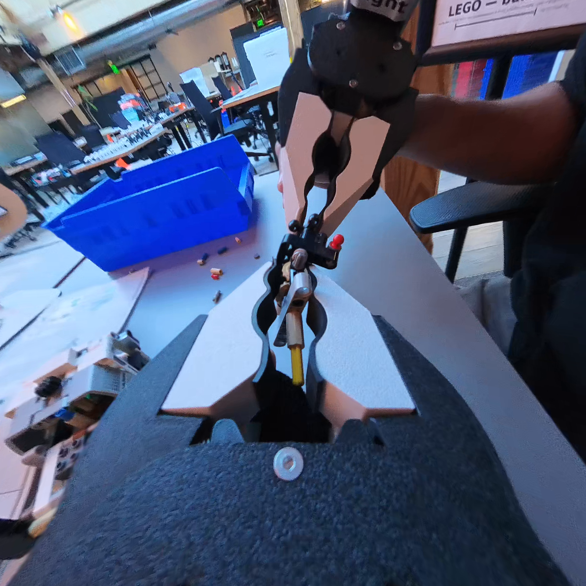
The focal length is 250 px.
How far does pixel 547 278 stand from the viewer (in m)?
0.254

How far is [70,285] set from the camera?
1.411ft

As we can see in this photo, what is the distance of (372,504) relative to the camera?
0.044m

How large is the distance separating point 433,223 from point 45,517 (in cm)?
46.7

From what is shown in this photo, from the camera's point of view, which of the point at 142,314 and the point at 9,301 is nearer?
the point at 142,314

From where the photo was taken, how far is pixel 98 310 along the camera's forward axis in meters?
0.343

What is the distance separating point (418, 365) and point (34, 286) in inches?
25.81

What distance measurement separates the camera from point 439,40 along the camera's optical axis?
40.5 centimetres

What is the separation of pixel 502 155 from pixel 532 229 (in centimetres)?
9.8

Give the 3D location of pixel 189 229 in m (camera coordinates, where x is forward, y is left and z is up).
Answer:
(0.388, 0.163, 0.100)

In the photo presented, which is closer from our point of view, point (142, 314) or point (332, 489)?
point (332, 489)

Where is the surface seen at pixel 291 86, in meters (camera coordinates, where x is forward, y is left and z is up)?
(0.162, 0.001, 0.136)

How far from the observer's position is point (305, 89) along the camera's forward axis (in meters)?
0.162

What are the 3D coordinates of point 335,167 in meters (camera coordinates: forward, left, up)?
(0.199, -0.034, 0.102)

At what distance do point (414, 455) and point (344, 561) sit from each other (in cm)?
2.5

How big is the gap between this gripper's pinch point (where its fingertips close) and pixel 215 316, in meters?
0.069

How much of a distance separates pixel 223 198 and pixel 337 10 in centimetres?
650.9

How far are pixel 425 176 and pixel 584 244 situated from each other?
59.2 cm

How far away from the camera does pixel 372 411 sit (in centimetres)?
6.3

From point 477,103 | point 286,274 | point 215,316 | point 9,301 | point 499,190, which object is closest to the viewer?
point 215,316

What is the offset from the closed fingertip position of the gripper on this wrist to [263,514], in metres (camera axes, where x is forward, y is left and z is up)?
(-0.110, 0.005, -0.053)

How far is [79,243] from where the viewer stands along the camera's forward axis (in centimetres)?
38.1

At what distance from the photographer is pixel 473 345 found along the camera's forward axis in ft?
0.582

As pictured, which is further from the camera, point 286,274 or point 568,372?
point 568,372

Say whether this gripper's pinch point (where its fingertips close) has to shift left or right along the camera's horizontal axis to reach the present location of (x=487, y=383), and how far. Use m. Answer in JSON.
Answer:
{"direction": "right", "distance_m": 0.125}

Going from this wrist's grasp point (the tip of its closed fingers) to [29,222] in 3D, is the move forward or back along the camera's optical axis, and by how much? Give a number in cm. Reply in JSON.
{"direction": "forward", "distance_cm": 370.0}

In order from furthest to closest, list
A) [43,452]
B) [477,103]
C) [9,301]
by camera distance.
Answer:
[9,301] > [477,103] > [43,452]
